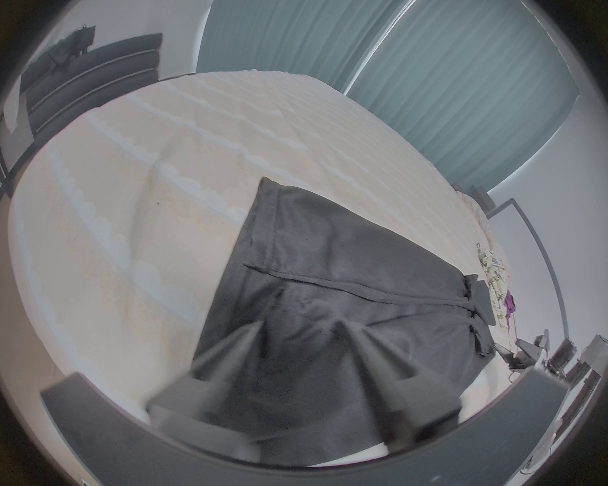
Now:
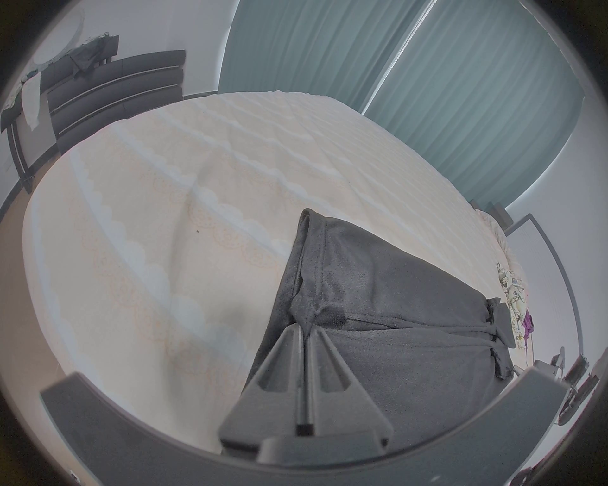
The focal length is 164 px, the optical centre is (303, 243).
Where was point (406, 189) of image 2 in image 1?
[379, 165]
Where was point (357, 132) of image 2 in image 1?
[334, 110]
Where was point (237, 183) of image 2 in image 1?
[199, 158]
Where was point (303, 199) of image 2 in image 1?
[264, 170]
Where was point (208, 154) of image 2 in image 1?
[173, 132]
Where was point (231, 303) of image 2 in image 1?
[185, 266]
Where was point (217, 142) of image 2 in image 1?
[183, 121]
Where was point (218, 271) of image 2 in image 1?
[175, 237]
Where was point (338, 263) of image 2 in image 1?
[291, 226]
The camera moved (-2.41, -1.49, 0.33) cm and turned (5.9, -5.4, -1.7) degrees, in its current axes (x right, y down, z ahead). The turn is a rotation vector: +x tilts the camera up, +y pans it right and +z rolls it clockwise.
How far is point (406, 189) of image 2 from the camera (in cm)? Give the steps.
Match in image 1: (379, 165)
Lens distortion: too large to triangulate
Depth by eye ≈ 33.1 cm
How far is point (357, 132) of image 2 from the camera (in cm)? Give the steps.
Match in image 1: (334, 110)
Lens distortion: too large to triangulate
Depth by eye ≈ 48.0 cm
